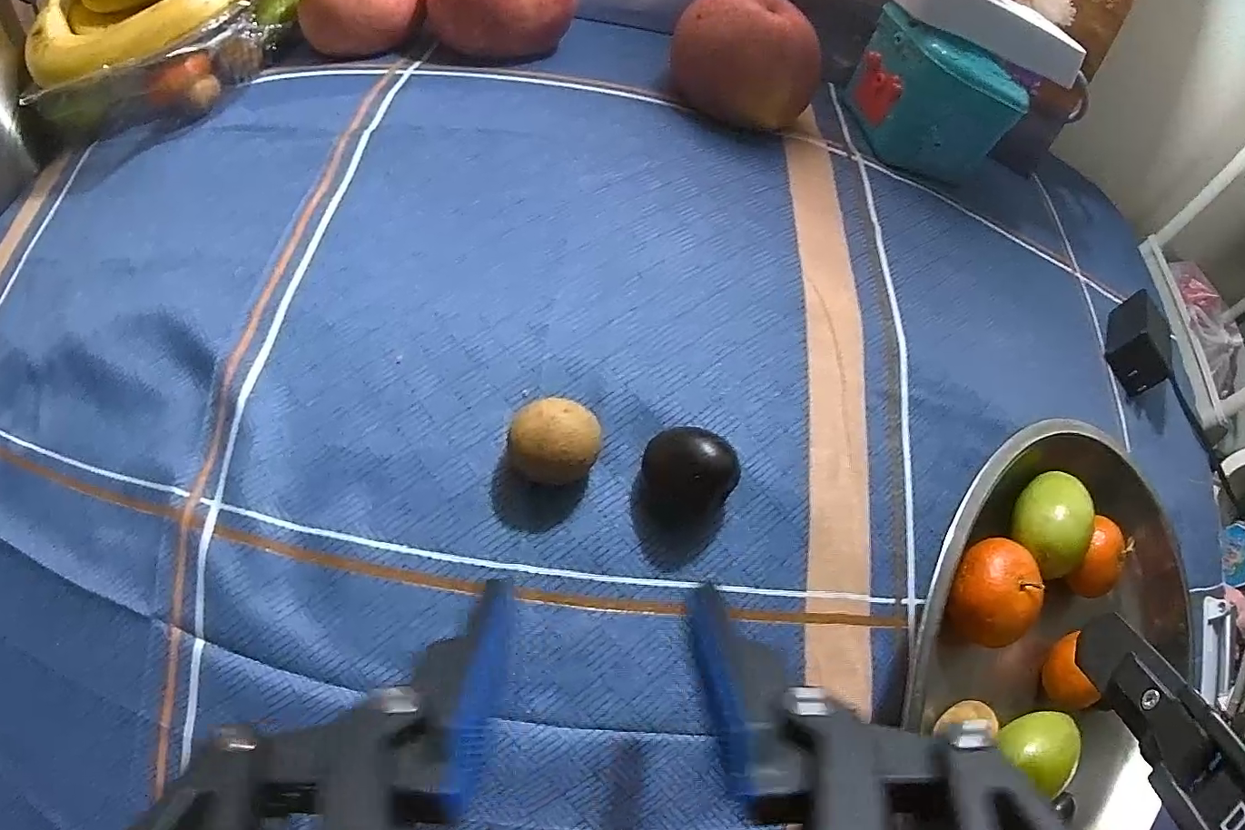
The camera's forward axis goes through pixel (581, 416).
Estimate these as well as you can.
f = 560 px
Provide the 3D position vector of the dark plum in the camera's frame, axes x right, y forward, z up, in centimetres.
2.7, 15.3, -0.5
